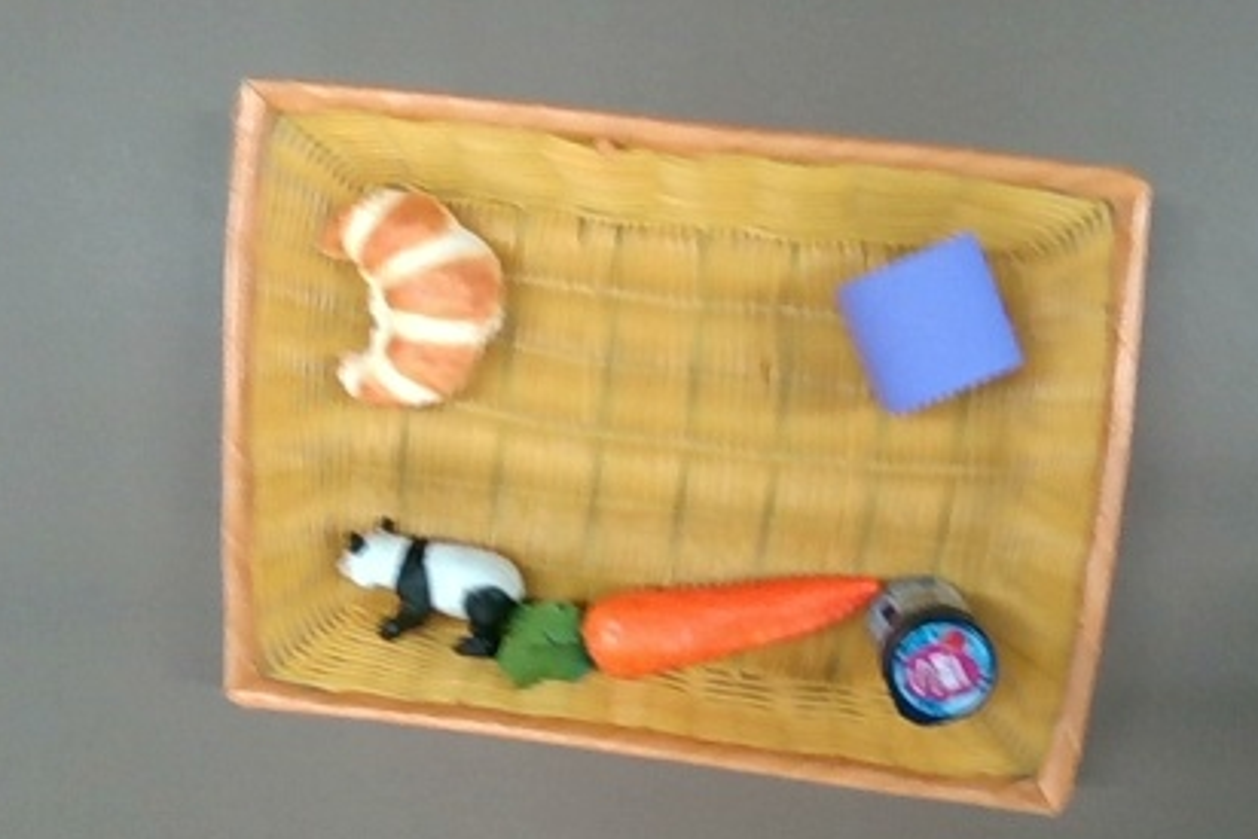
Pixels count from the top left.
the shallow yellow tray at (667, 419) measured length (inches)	15.7
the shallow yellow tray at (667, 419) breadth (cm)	27.9
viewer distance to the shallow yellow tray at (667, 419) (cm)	58.0
